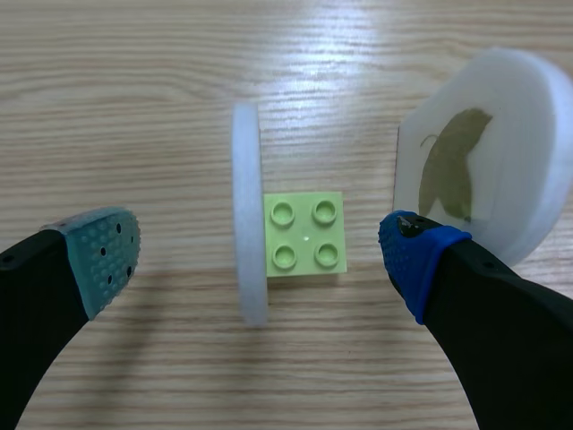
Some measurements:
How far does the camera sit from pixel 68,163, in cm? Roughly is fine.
About 16 centimetres from the camera.

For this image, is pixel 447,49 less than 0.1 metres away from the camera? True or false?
False.

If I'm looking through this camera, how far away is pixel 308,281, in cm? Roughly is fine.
It's roughly 16 centimetres from the lens.

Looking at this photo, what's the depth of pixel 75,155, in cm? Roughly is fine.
Roughly 16 centimetres from the viewpoint.

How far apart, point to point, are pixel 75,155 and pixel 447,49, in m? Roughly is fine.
Just about 0.19 metres.

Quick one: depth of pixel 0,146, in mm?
Roughly 159 millimetres.

